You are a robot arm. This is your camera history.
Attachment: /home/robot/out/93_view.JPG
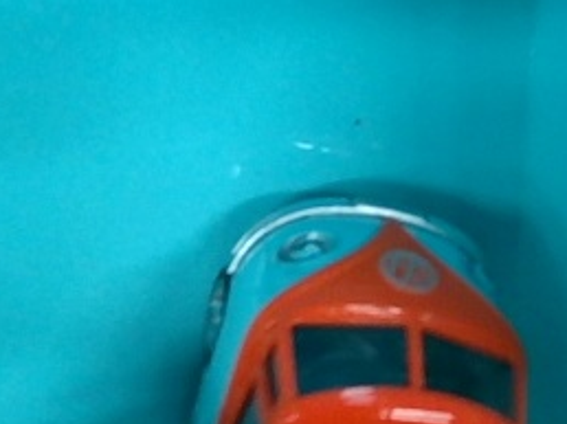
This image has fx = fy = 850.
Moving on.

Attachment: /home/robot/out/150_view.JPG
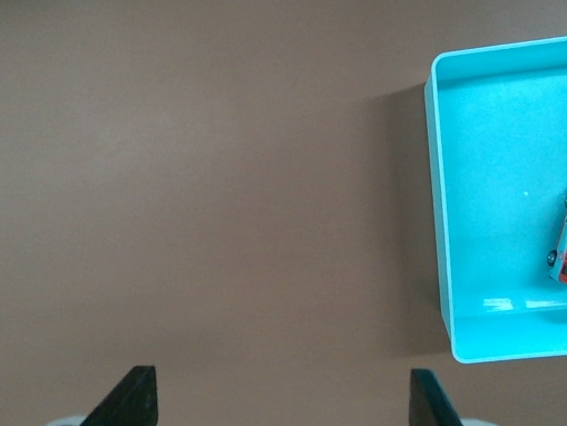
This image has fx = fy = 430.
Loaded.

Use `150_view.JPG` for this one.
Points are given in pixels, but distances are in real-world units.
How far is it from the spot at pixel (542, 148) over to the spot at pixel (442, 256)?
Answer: 185 mm
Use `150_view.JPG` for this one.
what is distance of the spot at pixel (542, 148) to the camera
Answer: 495 mm
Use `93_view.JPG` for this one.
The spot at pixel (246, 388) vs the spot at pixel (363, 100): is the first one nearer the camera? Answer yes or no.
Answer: Yes
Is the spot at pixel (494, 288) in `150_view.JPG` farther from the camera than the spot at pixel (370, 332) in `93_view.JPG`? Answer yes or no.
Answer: Yes
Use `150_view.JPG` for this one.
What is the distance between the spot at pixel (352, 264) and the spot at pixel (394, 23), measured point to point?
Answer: 297 mm
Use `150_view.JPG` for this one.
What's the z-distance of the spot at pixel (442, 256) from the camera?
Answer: 467 mm
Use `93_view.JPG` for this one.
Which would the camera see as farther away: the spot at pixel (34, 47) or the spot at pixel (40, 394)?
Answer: The spot at pixel (40, 394)
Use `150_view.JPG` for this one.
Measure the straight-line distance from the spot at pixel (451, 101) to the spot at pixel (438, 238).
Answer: 164 mm
